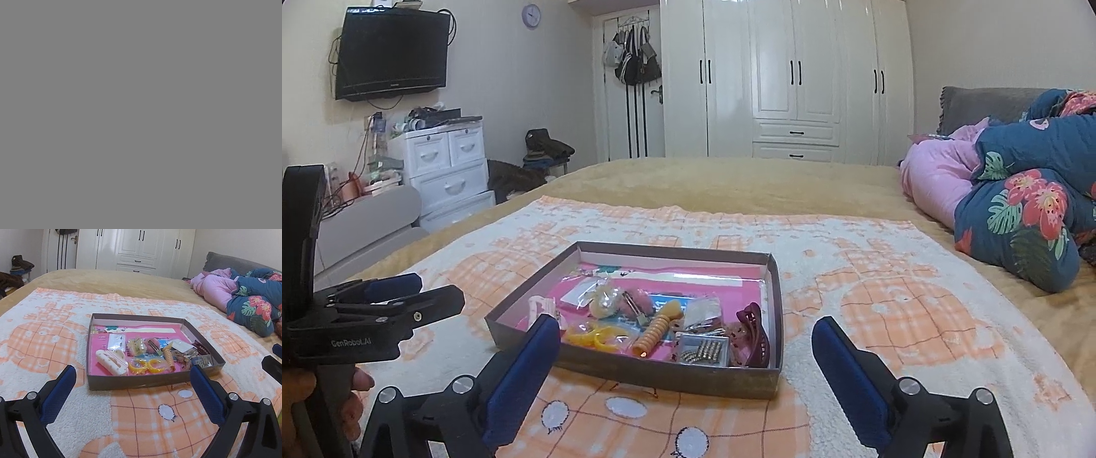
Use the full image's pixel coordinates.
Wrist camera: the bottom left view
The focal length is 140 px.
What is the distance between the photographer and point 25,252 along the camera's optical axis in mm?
1442

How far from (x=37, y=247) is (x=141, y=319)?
3.195 m

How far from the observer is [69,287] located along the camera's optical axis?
67.1 centimetres

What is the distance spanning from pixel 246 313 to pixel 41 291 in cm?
111.8

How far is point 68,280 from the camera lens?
0.801 m

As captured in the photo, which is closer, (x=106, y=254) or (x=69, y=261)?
(x=106, y=254)

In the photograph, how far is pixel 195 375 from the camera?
0.337 feet

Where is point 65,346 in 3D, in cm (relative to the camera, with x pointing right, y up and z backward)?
(-17.1, -1.0, -28.5)

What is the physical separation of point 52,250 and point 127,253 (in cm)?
176.0

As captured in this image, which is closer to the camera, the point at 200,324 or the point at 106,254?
the point at 200,324

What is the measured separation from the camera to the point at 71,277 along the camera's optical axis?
3.101ft

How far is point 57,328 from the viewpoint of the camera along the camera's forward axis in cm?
32.9

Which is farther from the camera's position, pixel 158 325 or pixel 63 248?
pixel 63 248

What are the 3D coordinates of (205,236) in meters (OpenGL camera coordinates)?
(1.318, 2.043, -1.937)

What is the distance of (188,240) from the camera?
2.250m

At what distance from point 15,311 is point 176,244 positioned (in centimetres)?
297.0

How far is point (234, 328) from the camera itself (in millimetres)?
580
